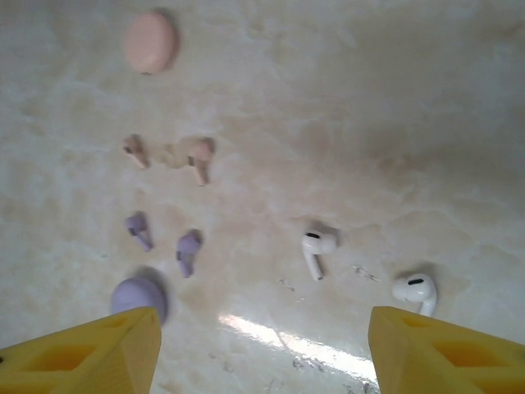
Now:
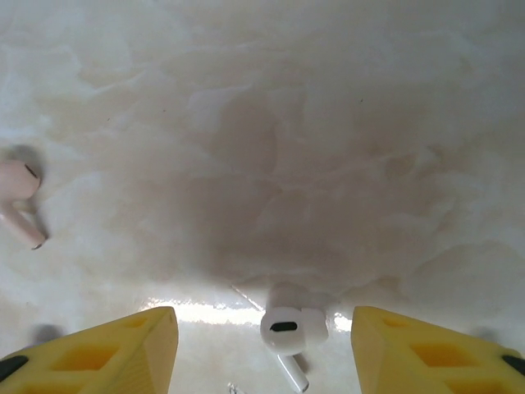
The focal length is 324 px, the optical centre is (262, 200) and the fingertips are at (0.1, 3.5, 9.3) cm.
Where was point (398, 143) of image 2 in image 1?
[387, 152]
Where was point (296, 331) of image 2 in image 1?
[318, 239]
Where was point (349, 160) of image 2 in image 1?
[362, 159]
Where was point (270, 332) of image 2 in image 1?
[304, 236]
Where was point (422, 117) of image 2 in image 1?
[401, 140]
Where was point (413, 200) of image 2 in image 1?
[392, 183]
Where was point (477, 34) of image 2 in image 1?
[432, 102]
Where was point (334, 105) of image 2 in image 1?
[357, 130]
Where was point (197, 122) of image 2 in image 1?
[290, 133]
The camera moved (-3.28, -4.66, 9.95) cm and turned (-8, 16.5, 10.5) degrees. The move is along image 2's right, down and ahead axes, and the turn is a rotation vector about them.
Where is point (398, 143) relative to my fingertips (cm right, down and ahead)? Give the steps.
Match in image 1: (387, 152)
Lens distortion: small
With the camera's turn undone = (387, 152) rotated by (8, -16.5, -10.5) degrees = (276, 96)
Shift in x = 276 − 398 = -122 px
Pixels from centre = 276 − 262 = 14 px
Depth = (focal length × move right − pixels from centre × move ahead) / shift = (324 × (-3.28) − 14 × 9.95) / (-122) = (-1062.72 − 139.3) / (-122) = -1202.02 / (-122) = 9.9 cm
Right of the camera = (x − centre x) × depth / focal length = (398 − 262) × 9.9 / 324 = 4.2 cm
Down from the camera = (y − centre y) × depth / focal length = (143 − 200) × 9.9 / 324 = -1.7 cm
From the fingertips = (right, down, depth) − fingertips = (4.2, -1.7, 9.9) − (0.1, 3.5, 9.3) = (4.1, -5.2, 0.6) cm
Between the fingers? no
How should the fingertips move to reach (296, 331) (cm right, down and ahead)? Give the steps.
Match in image 1: (318, 239)
Lens distortion: small
With the camera's turn undone = (318, 239) rotated by (8, -16.5, -10.5) degrees = (226, 191)
Shift in y = 191 − 331 = -140 px
Pixels from centre = 191 − 200 = -9 px
Depth = (focal length × move down − pixels from centre × move ahead) / shift = (324 × (-4.66) − (-9) × 9.95) / (-140) = (-1509.84 − (-89.55)) / (-140) = -1420.29 / (-140) = 10.1 cm
Right of the camera = (x − centre x) × depth / focal length = (296 − 262) × 10.1 / 324 = 1.1 cm
Down from the camera = (y − centre y) × depth / focal length = (331 − 200) × 10.1 / 324 = 4.1 cm
From the fingertips = (right, down, depth) − fingertips = (1.1, 4.1, 10.1) − (0.1, 3.5, 9.3) = (1.0, 0.6, 0.8) cm
Between the fingers? yes
